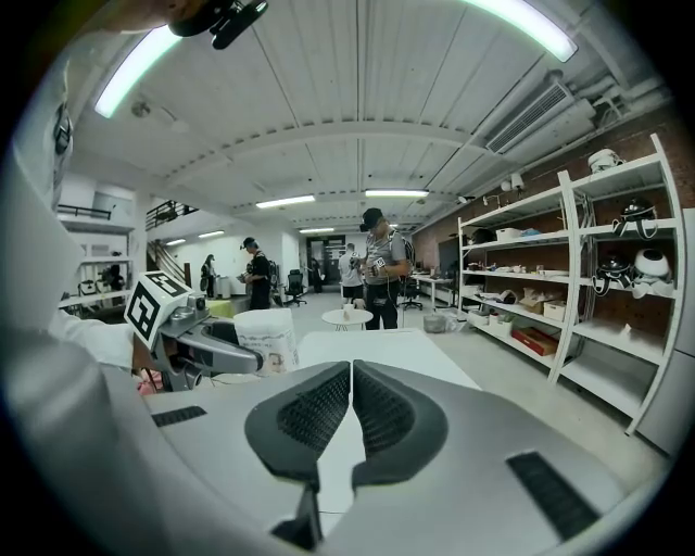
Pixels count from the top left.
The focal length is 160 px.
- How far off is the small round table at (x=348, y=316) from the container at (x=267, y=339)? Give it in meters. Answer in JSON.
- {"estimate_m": 1.42}
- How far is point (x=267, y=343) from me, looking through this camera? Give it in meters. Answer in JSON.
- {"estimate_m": 0.17}
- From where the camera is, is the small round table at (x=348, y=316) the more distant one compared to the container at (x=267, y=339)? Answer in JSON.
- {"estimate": true}
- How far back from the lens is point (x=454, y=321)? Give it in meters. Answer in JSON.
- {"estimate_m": 2.58}
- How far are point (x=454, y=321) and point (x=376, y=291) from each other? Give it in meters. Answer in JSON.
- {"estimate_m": 1.86}
